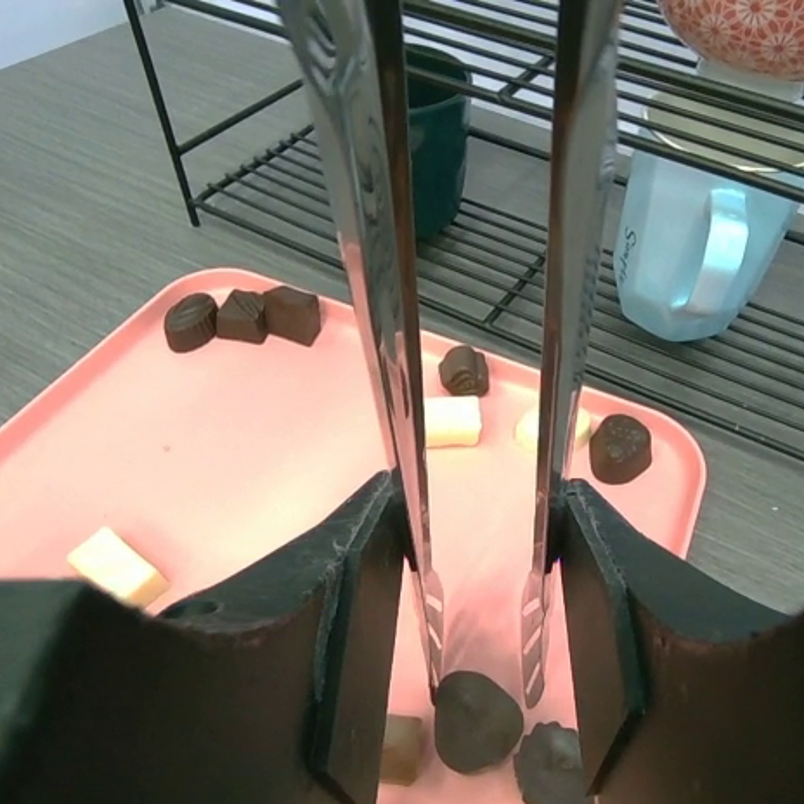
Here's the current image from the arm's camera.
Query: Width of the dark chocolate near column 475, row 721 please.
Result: 1.2 inches.
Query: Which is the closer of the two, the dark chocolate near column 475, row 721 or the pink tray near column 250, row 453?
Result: The dark chocolate.
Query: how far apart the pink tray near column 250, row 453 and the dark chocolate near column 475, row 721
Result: 6.6 inches.
